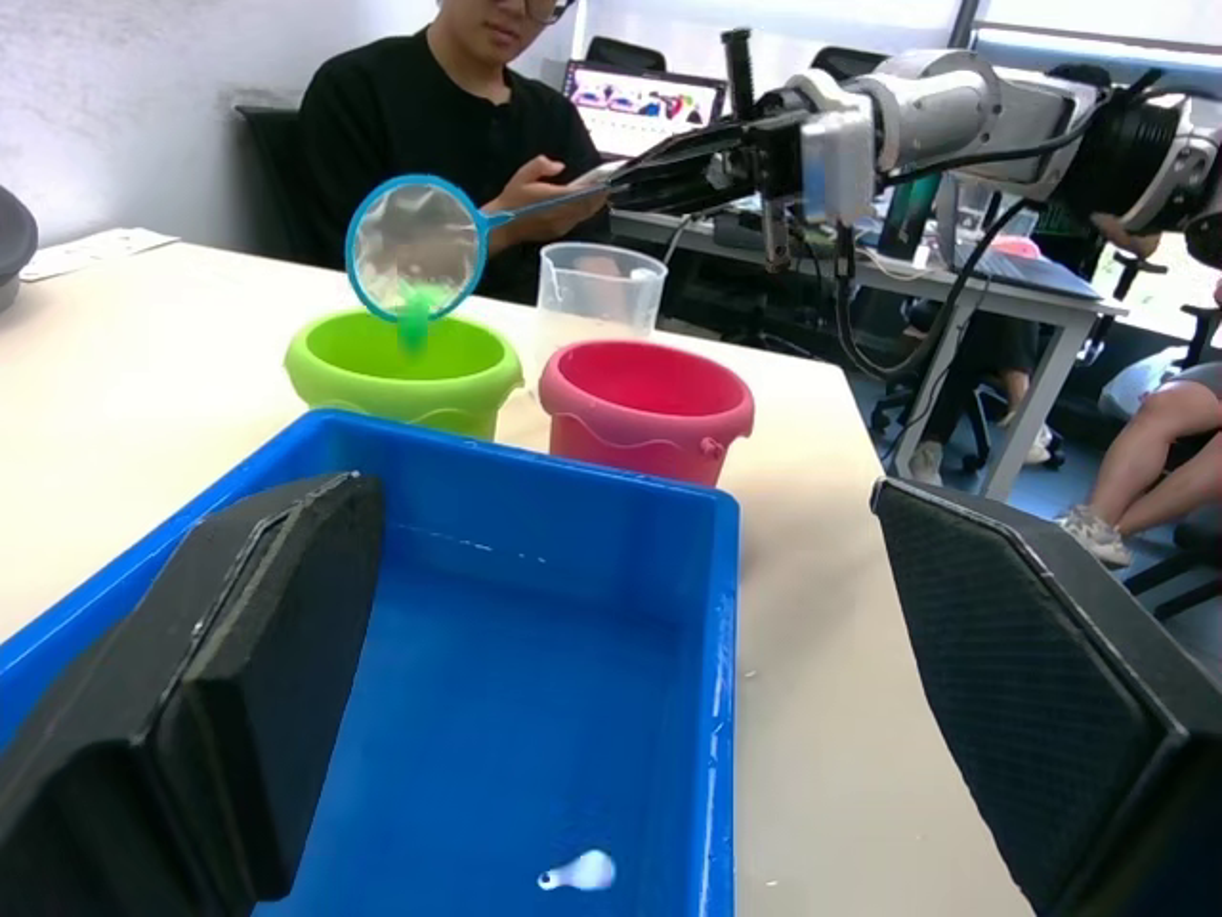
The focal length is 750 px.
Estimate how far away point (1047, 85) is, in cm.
38.6
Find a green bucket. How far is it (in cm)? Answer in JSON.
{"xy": [455, 362], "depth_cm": 43.7}
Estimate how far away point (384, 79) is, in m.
0.945
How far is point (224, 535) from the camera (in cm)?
7.0
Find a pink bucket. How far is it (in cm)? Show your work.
Location: (652, 428)
Edge pixels: (539, 386), (751, 429)
Apparent span = √((751 - 539)² + (429 - 386)²) = 216 px
True span ≈ 10.4 cm
Distance = focal length × true span / apparent span = 750 × 10.4 / 216 = 36.1 cm
